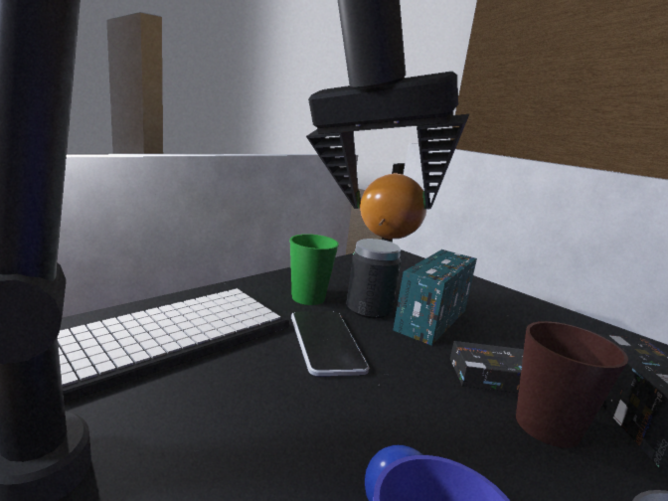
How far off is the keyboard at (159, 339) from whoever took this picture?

51.5 centimeters

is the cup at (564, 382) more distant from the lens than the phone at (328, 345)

No

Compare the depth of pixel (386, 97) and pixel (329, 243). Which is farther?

Pixel (329, 243)

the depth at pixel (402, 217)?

39.7 centimeters

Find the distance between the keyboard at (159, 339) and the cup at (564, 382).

43.7 centimeters

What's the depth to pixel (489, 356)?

55.8 centimeters

